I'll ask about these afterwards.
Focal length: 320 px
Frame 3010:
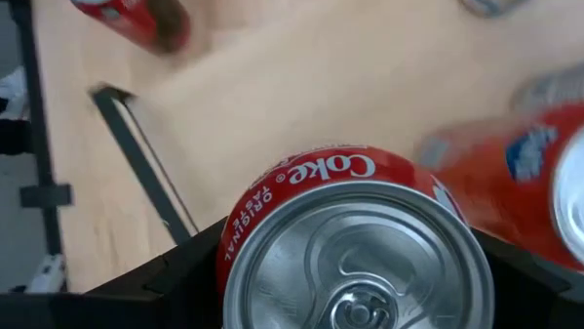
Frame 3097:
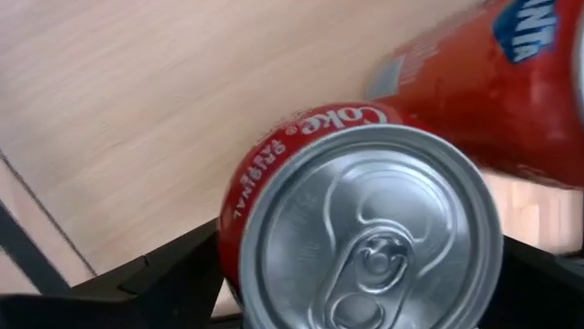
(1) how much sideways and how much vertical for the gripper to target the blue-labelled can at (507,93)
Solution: Right: 3.7 cm / up: 4.7 cm
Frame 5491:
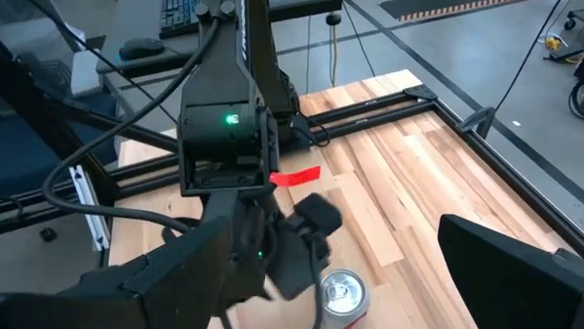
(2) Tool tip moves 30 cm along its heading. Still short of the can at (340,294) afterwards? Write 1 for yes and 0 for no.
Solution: 0
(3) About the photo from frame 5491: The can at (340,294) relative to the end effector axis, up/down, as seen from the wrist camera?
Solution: Down: 19.4 cm
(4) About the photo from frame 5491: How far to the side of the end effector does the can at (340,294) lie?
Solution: Right: 2.4 cm
